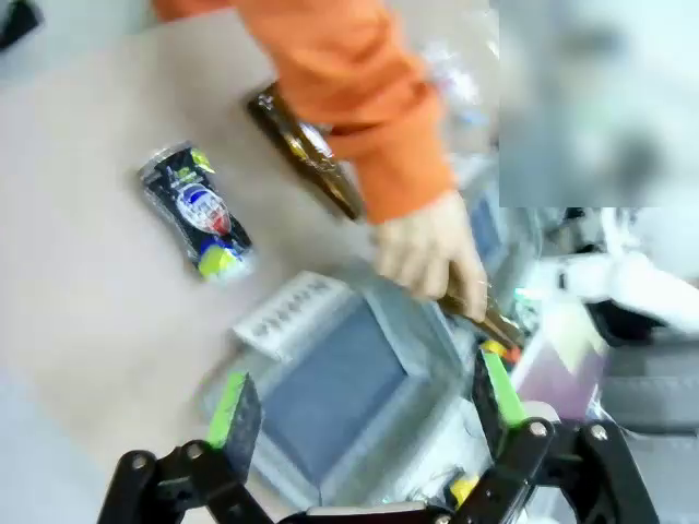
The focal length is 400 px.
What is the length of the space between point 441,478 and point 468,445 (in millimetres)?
116

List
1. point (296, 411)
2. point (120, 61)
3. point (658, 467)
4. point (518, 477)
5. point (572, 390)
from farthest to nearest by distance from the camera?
1. point (658, 467)
2. point (572, 390)
3. point (296, 411)
4. point (120, 61)
5. point (518, 477)

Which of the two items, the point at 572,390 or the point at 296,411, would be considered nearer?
the point at 296,411

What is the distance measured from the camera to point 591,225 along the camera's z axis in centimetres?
184.7

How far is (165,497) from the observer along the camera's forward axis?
8.5cm

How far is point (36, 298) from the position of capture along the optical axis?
267 mm

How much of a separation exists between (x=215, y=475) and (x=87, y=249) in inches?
11.90

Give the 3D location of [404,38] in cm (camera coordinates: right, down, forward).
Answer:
(9.3, -38.8, 59.0)

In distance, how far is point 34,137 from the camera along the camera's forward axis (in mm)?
262

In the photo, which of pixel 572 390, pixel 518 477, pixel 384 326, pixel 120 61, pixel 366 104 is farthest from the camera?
pixel 572 390

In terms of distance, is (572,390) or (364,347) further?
(572,390)

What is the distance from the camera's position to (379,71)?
0.864 ft

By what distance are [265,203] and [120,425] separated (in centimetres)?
27.6

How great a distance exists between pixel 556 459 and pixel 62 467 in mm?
389

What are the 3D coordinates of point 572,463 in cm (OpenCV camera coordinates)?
(6.0, 5.2, 8.5)

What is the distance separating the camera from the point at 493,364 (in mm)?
126

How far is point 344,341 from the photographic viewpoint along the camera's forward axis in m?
0.48

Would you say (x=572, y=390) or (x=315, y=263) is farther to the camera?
(x=572, y=390)

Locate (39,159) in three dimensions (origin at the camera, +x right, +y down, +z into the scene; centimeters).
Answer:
(-27.6, -9.6, 26.7)

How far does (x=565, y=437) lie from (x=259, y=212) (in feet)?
1.24

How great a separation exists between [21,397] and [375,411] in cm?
42.0

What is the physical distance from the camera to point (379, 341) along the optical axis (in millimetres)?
521

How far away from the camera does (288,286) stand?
425 mm
